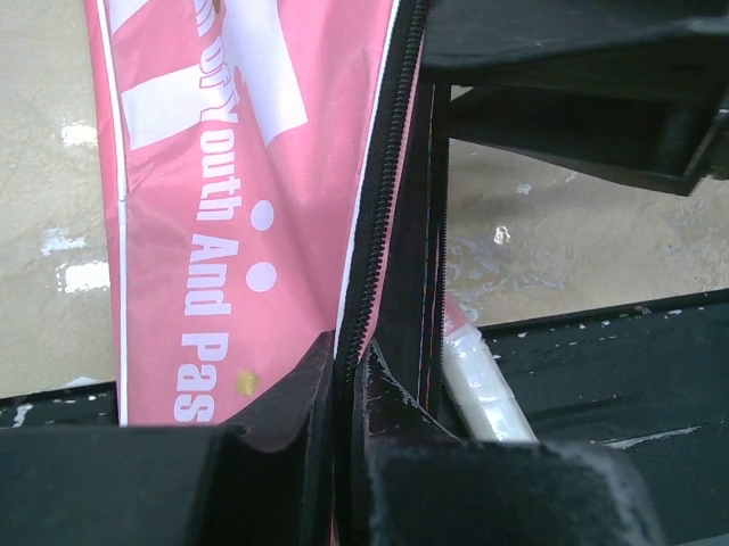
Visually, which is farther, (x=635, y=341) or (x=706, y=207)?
(x=706, y=207)

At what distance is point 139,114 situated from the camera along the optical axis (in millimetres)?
220

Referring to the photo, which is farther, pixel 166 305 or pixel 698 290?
pixel 698 290

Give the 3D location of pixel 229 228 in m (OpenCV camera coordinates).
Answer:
(-0.063, -0.022, 0.198)

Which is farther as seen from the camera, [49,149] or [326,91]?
[49,149]

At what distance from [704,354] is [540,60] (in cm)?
21.7

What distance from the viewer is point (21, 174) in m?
0.215

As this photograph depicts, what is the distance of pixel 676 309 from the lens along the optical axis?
0.792 feet

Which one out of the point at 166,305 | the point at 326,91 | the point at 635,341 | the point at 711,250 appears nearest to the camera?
the point at 326,91

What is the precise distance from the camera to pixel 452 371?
0.197m

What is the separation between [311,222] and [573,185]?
0.168 meters

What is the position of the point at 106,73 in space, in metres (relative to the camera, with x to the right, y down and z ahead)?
(-0.135, -0.103, 0.223)

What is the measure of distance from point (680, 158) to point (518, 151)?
0.048 meters

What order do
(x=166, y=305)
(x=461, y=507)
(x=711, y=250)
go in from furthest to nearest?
(x=711, y=250) → (x=166, y=305) → (x=461, y=507)

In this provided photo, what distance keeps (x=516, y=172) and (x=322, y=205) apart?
13.9 centimetres

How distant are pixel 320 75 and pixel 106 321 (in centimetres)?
15.0

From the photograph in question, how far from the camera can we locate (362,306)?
11.9 centimetres

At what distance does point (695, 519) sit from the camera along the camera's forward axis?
0.215 meters

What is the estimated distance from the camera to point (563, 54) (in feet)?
0.311

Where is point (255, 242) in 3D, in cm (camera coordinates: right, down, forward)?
(-4.9, -1.4, 18.8)

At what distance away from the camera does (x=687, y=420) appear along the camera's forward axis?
0.742ft

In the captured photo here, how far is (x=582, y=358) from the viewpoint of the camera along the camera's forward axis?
228mm

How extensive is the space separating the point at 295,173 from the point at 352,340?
0.245 ft
